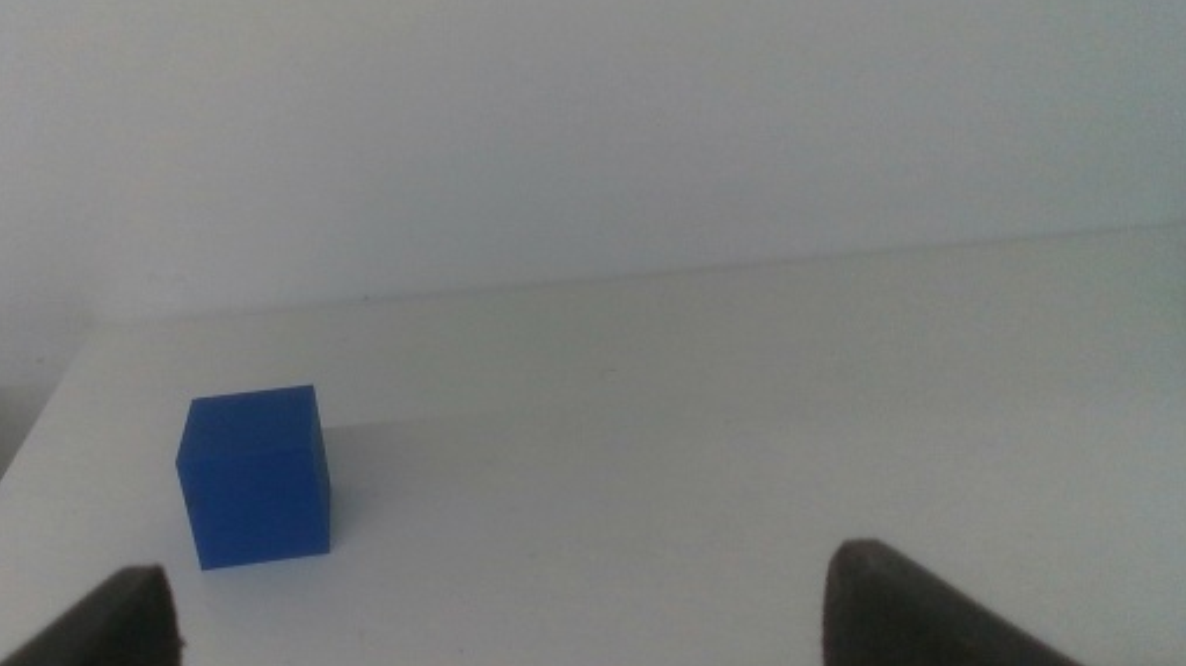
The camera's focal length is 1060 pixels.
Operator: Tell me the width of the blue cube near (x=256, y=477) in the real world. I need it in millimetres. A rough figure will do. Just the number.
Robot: 53
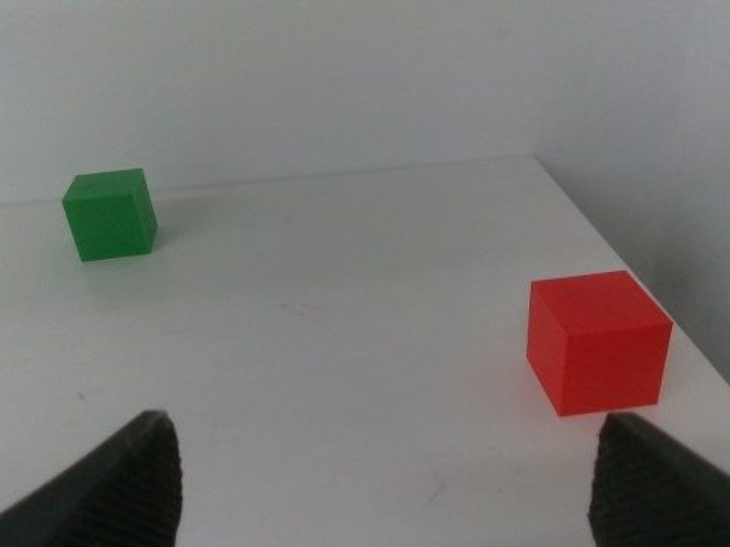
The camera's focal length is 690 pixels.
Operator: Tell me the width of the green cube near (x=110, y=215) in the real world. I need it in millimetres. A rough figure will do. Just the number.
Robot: 61
